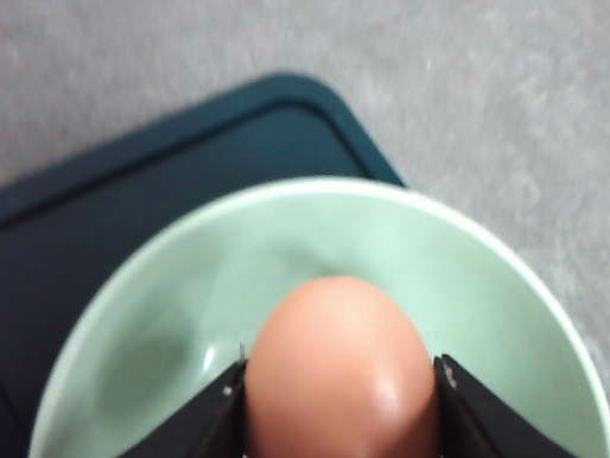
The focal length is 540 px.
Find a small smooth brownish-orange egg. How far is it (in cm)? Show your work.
Location: (341, 396)
Endpoints: (247, 403), (436, 403)
Apparent span = 436 - 247 = 189 px
Real span ≈ 3.8 cm
Depth = focal length × real span / apparent span = 540 × 3.8 / 189 = 10.9 cm
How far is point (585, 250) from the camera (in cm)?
23.2
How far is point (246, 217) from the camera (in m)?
0.143
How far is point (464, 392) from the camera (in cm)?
10.7
